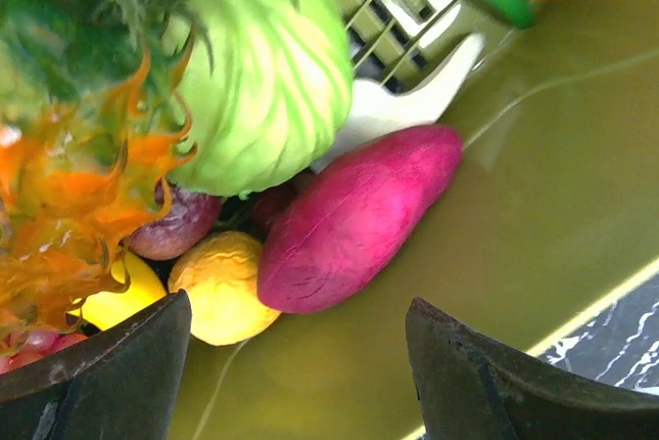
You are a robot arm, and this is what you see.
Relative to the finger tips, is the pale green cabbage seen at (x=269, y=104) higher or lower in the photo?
Higher
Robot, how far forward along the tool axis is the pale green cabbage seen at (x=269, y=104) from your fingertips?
4.5 centimeters
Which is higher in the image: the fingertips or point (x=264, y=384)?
The fingertips
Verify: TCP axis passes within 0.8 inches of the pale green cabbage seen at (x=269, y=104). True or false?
False
